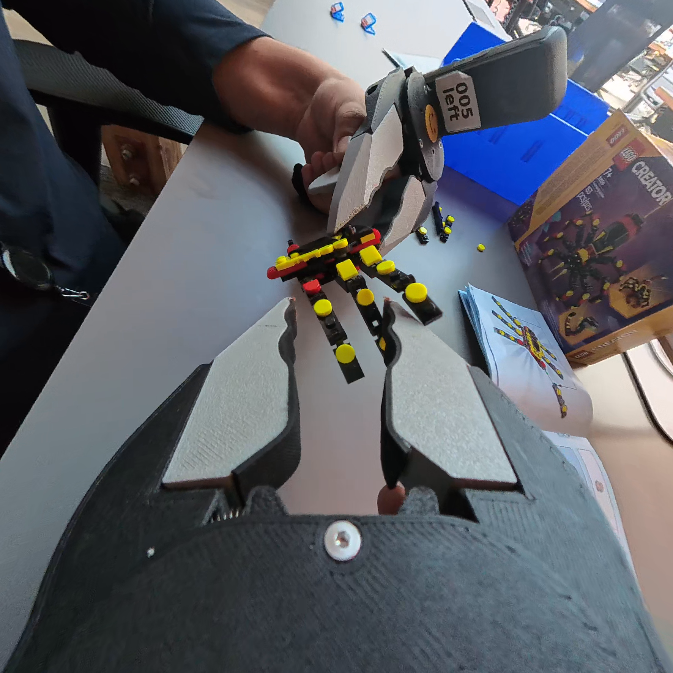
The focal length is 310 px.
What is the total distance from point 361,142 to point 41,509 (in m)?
0.24

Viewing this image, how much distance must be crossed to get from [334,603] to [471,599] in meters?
0.02

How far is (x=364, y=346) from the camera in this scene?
234 mm

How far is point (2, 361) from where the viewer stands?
0.20 m

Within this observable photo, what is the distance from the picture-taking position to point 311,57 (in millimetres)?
254

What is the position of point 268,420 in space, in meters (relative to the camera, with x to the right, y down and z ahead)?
(-0.017, 0.021, 0.076)

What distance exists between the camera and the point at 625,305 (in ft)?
0.81

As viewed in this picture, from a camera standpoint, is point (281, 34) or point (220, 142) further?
point (281, 34)

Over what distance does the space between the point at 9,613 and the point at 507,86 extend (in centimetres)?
36.7

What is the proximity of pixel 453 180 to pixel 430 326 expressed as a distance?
25.4 cm

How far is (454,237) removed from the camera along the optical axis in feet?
1.12

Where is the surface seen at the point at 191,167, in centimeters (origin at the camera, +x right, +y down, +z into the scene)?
(-12.7, -14.8, 26.7)

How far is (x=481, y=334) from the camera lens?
0.26 meters

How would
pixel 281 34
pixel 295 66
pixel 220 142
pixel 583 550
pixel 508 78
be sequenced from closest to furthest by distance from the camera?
pixel 583 550
pixel 508 78
pixel 295 66
pixel 220 142
pixel 281 34

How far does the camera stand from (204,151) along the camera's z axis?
28.2 centimetres

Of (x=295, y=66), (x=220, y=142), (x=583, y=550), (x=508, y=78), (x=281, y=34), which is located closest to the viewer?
(x=583, y=550)

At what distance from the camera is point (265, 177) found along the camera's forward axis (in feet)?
0.95

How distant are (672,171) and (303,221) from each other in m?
0.29

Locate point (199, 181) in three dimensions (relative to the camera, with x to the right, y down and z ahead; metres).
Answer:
(-0.118, -0.134, 0.263)

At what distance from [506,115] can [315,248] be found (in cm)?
17.2

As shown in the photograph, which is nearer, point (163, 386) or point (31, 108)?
point (163, 386)

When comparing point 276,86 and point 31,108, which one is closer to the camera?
point 31,108

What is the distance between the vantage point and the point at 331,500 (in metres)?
0.18
